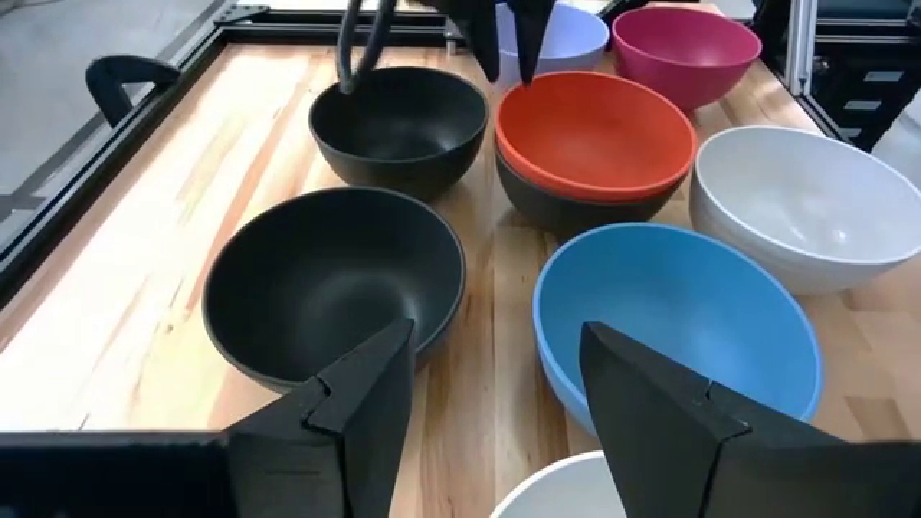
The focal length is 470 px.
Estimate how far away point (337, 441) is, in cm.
6.0
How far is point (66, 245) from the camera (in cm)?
38.7
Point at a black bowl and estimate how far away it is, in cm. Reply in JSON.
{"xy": [343, 261], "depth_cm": 34.0}
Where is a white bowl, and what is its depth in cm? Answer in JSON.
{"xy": [570, 489], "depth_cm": 19.8}
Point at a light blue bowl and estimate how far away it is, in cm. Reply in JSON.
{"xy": [643, 278], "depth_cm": 31.3}
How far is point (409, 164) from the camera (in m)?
0.35
